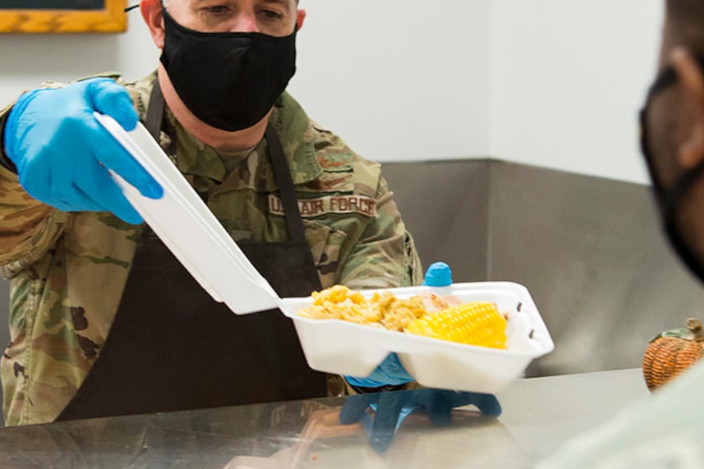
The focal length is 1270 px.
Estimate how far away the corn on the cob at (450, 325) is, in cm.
144.6
